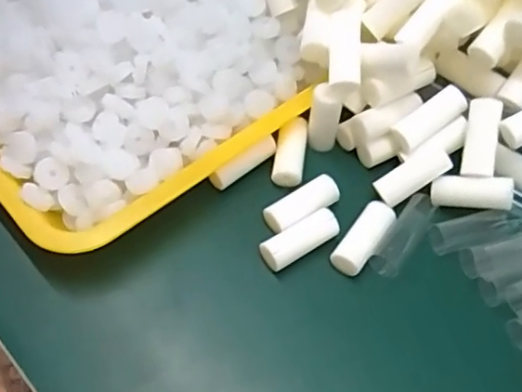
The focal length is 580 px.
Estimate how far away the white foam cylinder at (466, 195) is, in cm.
38.5
